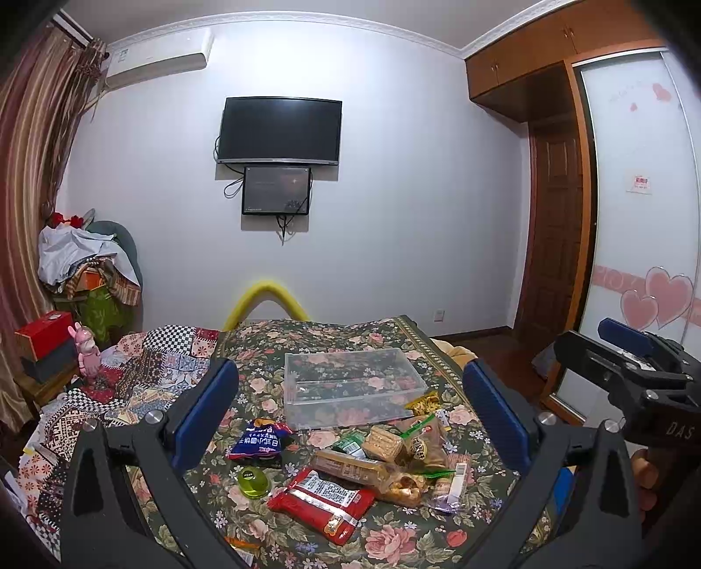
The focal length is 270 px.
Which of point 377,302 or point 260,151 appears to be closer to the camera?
point 260,151

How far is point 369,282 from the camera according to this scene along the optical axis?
181.2 cm

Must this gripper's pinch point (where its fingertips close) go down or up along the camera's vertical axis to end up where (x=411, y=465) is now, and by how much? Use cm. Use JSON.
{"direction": "down", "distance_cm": 22.6}

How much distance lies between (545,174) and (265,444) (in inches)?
100.06

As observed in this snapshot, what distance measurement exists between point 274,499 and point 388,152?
1.823 m

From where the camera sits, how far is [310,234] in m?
1.632

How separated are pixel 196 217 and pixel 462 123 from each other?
2.011 m

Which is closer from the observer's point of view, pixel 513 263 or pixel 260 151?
pixel 260 151

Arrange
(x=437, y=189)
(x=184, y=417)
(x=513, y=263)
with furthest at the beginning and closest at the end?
(x=513, y=263) > (x=437, y=189) > (x=184, y=417)

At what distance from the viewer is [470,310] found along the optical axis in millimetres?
2130

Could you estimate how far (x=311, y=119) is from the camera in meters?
1.396

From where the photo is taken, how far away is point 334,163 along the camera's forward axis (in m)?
1.505

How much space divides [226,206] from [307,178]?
0.519 metres

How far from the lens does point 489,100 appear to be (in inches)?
62.47

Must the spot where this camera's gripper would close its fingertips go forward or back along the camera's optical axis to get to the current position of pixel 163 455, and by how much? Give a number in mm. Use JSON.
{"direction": "back", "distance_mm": 83}

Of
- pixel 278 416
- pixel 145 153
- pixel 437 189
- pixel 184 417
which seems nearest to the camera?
pixel 184 417

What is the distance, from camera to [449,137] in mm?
1708

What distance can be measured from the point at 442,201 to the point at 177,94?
202.9 cm

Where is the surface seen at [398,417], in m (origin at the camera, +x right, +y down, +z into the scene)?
(0.088, 0.254, 0.459)

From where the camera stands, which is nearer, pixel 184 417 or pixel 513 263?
pixel 184 417

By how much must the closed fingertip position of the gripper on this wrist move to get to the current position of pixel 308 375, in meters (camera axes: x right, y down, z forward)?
(-0.095, 0.171, 0.439)

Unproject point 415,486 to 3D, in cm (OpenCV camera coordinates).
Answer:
(8.5, 26.9, 27.3)

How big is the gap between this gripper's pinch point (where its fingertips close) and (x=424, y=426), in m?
0.309

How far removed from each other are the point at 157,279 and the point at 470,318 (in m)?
2.419

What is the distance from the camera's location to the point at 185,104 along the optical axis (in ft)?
3.952

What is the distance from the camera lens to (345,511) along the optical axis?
0.787 feet

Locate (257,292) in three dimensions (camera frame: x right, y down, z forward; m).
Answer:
(-0.585, 0.055, 1.603)
